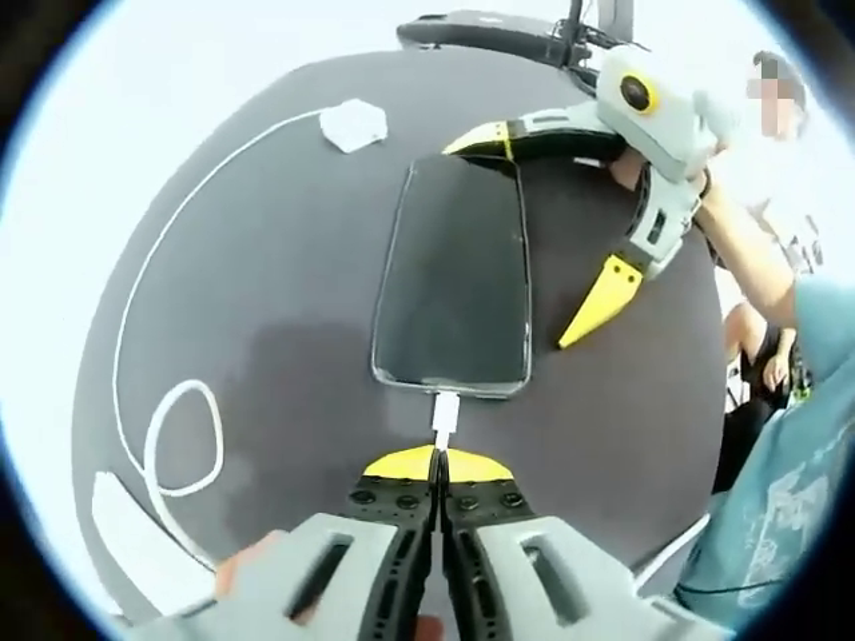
[INFO] width across the phone: 8 centimeters
[INFO] range to the phone: 14 centimeters
